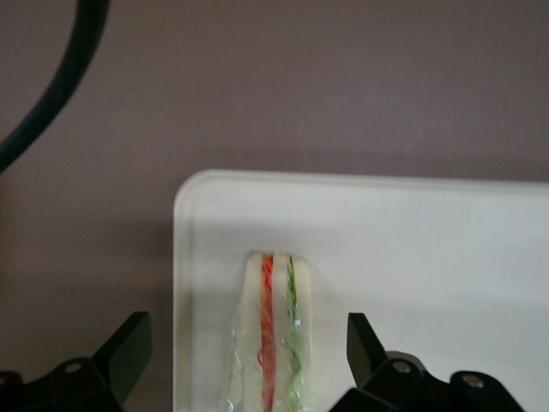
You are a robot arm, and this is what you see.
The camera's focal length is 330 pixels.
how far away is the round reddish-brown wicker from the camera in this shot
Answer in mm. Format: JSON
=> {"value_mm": null}
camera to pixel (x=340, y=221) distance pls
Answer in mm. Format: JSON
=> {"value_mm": 267}
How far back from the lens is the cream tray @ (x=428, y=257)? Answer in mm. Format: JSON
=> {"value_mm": 264}
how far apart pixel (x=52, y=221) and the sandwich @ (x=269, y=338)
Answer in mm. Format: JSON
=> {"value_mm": 216}
